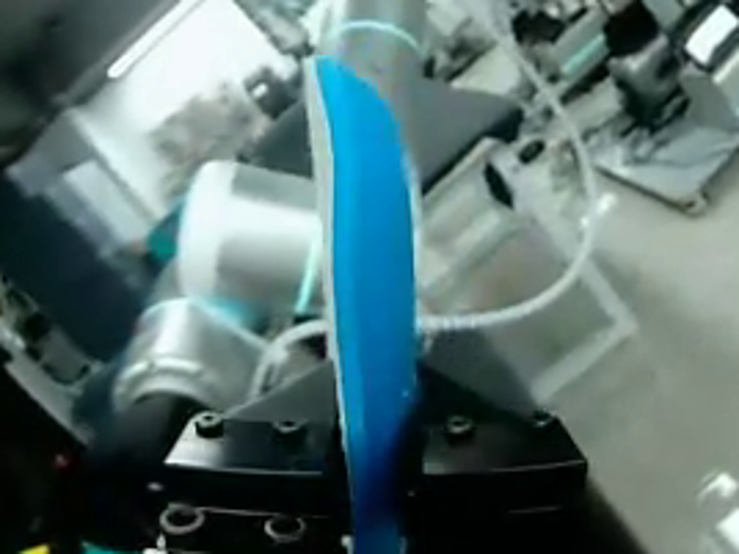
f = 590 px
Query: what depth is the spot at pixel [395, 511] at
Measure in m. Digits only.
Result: 0.094
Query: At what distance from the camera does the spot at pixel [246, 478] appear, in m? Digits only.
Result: 0.078
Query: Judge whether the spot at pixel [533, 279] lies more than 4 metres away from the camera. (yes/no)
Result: no
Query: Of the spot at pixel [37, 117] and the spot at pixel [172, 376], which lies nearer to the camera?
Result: spot at pixel [172, 376]
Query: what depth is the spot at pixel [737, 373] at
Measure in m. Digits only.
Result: 1.121
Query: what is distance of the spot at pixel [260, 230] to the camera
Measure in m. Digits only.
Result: 0.381
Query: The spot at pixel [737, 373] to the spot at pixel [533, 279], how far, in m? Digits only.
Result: 0.918
